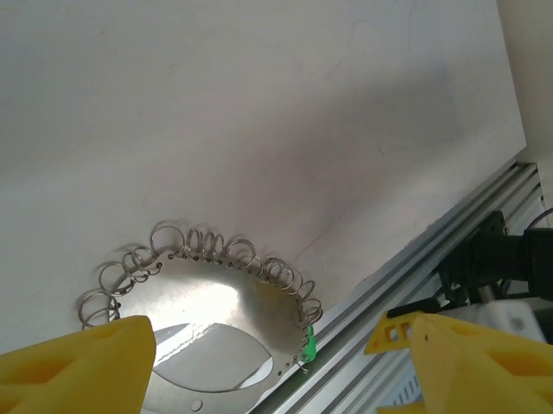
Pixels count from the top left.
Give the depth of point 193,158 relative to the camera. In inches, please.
10.3

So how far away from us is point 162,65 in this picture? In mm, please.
250

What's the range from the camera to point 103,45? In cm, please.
22.8

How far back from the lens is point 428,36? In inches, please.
18.3

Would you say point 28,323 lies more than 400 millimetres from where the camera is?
No.

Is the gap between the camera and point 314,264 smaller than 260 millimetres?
No.

